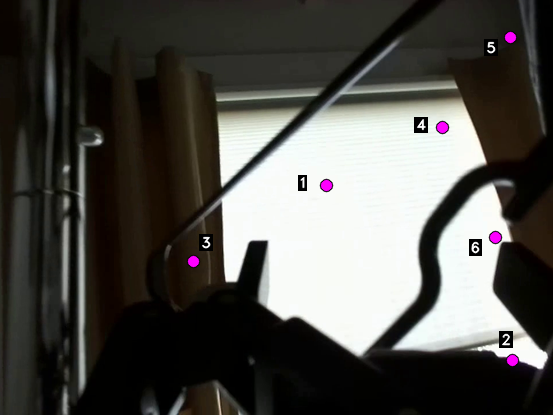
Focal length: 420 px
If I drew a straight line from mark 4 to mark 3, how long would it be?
1.0 metres
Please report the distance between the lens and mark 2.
0.1 metres
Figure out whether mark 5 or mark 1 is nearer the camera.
mark 1
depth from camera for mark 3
1.1 metres
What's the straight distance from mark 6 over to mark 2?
1.4 metres
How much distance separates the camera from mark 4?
1.5 metres
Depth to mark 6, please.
1.3 metres
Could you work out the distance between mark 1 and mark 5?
1.0 metres
